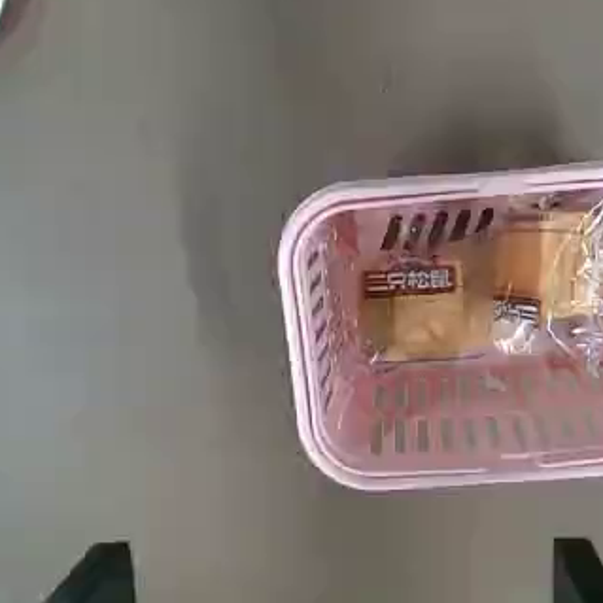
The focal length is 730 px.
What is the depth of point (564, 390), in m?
0.566
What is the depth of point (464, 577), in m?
0.669
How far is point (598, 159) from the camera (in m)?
0.571
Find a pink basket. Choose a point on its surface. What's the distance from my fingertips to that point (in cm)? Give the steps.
Where the fingertips would meet: at (349, 545), depth ≈ 15.6 cm
Pink basket: at (482, 418), depth ≈ 54.0 cm
Forward = object depth - fingertip depth = 54.0 - 15.6 = 38.4 cm
Right of the fingertips ≈ 7.7 cm
Down from the fingertips ≈ 4.1 cm
Total distance = sqrt(forward^2 + right^2 + down^2) = sqrt(38.4^2 + 7.7^2 + 4.1^2) = 39.4 cm
